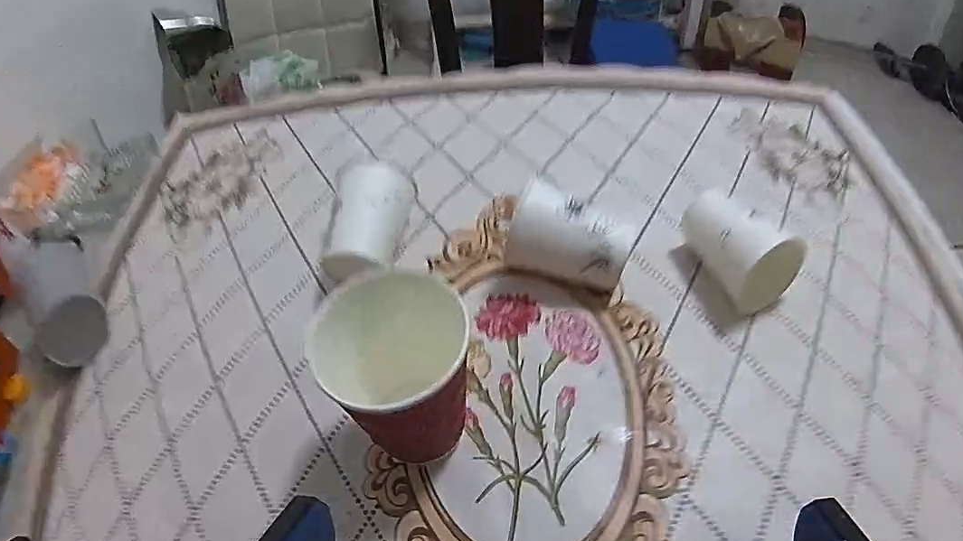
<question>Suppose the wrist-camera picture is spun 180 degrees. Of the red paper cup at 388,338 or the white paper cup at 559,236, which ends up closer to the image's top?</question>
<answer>The red paper cup</answer>
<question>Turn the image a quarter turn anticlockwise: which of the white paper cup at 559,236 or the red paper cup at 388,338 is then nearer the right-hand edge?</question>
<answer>The red paper cup</answer>
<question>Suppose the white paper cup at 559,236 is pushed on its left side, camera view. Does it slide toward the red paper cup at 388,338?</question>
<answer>No</answer>
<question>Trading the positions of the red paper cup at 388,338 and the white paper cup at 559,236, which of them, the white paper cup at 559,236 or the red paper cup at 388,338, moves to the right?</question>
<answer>The red paper cup</answer>
